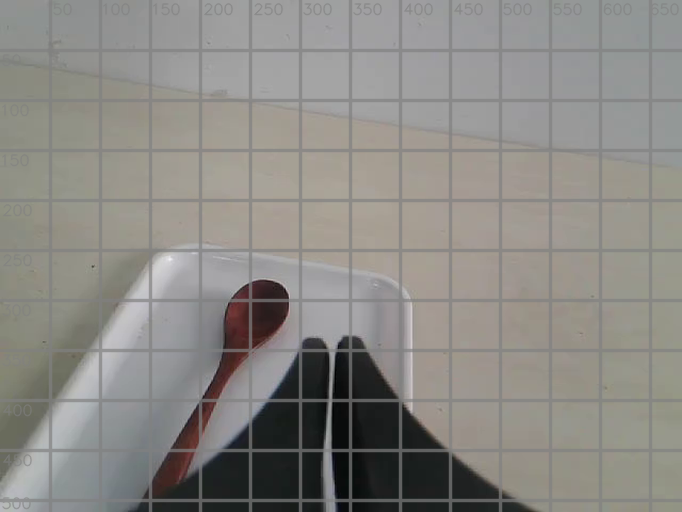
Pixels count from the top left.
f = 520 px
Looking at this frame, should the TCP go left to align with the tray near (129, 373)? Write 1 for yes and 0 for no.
1
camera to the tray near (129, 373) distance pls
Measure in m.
0.335 meters
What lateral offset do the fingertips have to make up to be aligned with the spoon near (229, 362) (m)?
0.069 meters to the left
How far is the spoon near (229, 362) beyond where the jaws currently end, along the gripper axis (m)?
0.191 meters
